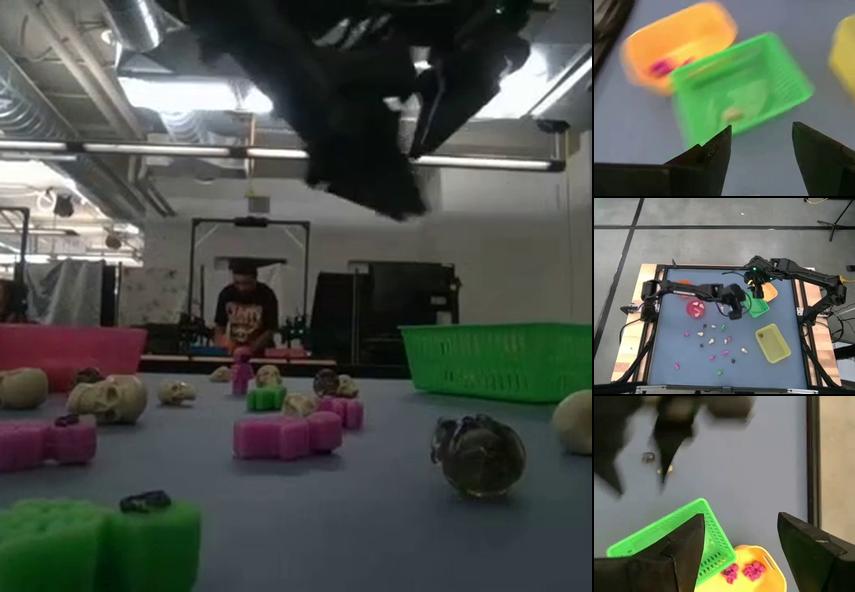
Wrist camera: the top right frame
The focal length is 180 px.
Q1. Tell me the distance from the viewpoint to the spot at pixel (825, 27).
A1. 29.8 centimetres.

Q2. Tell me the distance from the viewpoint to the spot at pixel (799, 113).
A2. 24.4 centimetres.

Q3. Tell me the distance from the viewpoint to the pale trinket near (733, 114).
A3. 25.1 centimetres.

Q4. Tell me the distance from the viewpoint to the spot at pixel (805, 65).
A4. 27.4 centimetres.

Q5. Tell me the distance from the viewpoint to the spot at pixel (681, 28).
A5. 30.8 centimetres.

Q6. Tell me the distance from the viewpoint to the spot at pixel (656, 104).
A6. 29.2 centimetres.

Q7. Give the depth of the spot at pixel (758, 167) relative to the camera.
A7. 22.5 centimetres.

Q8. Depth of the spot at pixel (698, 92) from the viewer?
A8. 28.3 centimetres.

